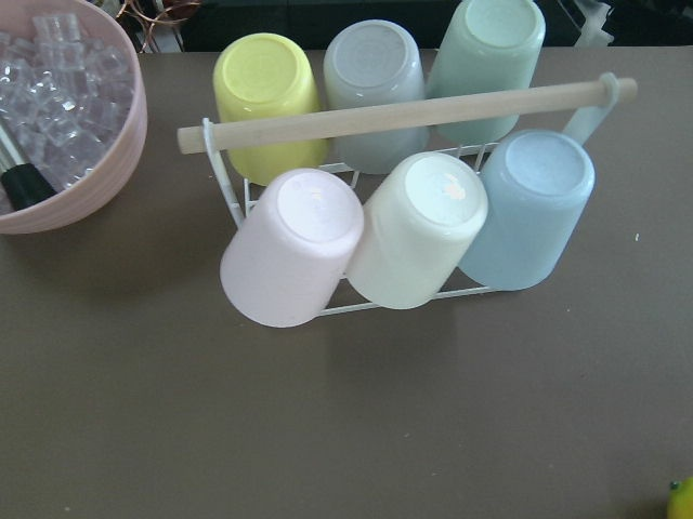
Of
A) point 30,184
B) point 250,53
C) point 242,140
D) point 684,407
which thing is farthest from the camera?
point 684,407

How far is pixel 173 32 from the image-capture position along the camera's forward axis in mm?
498

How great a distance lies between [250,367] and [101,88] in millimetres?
255

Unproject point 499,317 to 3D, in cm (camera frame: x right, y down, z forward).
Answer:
(12.5, 4.5, 41.2)

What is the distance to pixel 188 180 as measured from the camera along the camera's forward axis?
0.443 m

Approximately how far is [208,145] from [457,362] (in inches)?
10.00

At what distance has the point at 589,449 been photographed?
38.2cm

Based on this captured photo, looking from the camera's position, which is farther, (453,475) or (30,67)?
(30,67)

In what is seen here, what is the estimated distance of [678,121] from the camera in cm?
47.4

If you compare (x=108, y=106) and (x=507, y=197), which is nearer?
(x=507, y=197)

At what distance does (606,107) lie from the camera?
0.280 m

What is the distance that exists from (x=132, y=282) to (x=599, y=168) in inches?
16.53

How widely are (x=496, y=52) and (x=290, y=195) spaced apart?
15.8cm

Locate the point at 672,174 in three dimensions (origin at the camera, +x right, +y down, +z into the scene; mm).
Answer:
(297, -80, 457)

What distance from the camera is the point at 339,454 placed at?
376mm

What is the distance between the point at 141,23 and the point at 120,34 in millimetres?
137

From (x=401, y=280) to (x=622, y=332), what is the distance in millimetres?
229

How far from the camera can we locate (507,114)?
10.89 inches

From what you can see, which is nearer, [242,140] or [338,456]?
[242,140]

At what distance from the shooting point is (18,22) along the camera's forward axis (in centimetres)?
41.2

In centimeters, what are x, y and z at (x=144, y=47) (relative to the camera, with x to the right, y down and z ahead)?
(-20.3, -21.7, 50.5)

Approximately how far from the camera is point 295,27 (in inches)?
19.48

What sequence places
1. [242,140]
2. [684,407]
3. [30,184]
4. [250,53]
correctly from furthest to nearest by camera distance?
[684,407], [30,184], [250,53], [242,140]
